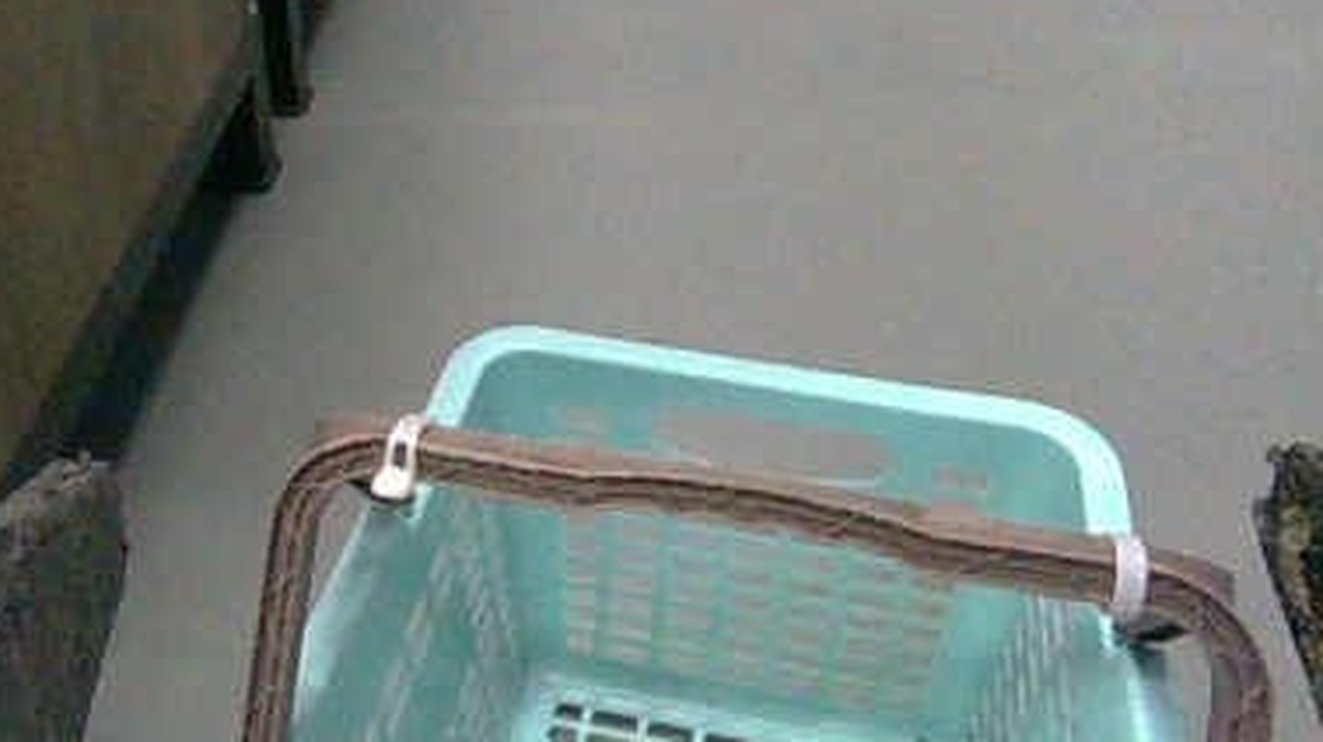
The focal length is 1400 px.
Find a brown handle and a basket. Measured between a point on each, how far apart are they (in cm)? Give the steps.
Brown handle: pixel (971, 547), depth ≈ 36.4 cm
Basket: pixel (684, 740), depth ≈ 65.9 cm
Gap across the image ≈ 17.0 cm
Depth gap = 65.9 - 36.4 = 29.5 cm
Straight-line distance = √(gap across the image² + depth gap²) = √(17.0² + 29.5²) = 34.0 cm
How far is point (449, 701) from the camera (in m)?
0.580
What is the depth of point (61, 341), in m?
0.725
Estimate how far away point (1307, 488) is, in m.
0.094
